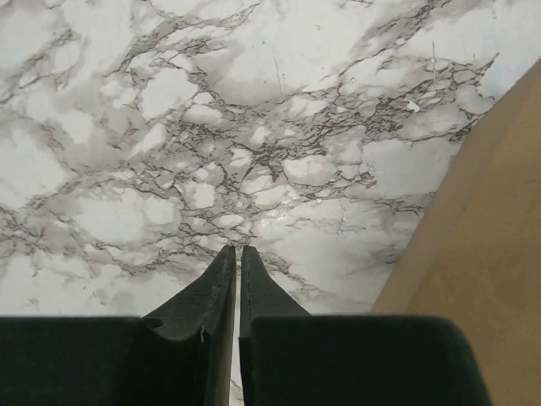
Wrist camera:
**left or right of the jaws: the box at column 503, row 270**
Right, no doubt.

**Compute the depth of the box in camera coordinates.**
Its depth is about 11.8 cm.

